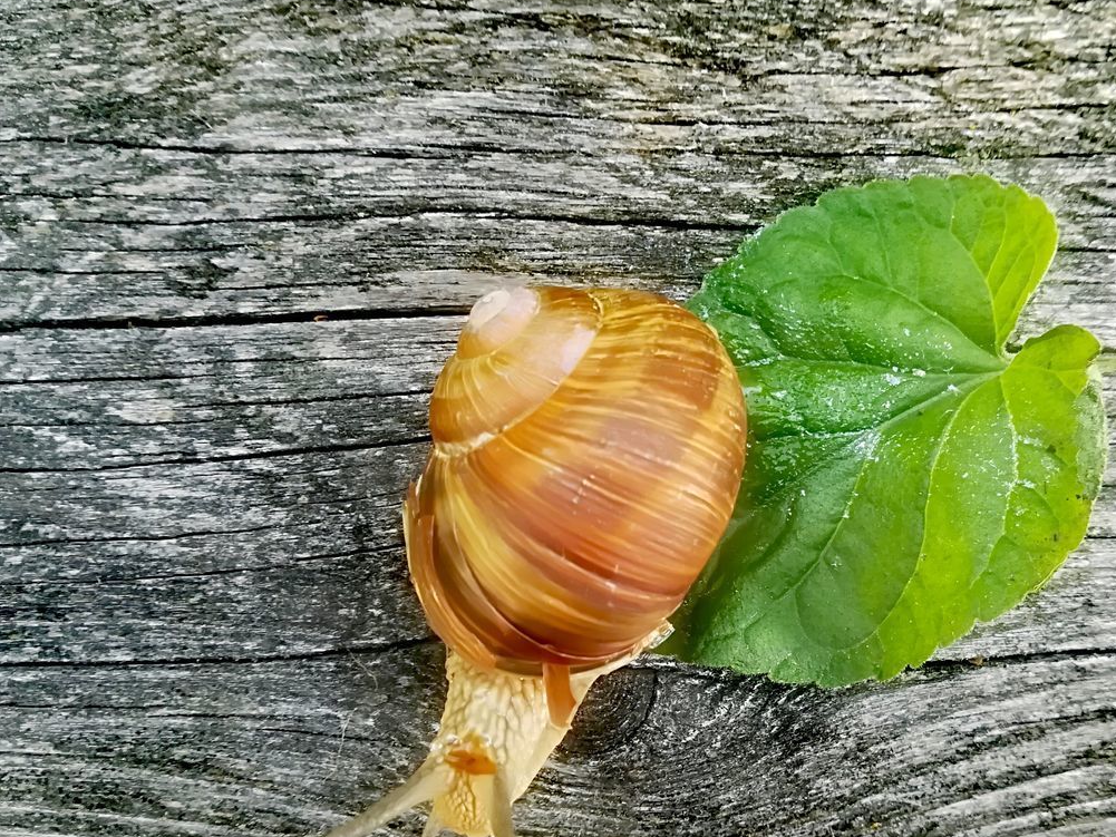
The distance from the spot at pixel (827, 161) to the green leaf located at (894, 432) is 3.1 cm.
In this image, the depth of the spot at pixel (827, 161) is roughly 14.1 cm.
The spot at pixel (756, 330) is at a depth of 13.2 cm.
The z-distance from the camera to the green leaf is 13.1 cm.
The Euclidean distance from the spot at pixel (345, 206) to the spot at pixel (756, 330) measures 4.4 cm.
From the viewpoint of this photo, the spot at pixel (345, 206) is 13.9 cm away.
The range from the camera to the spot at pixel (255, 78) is 13.6 cm.
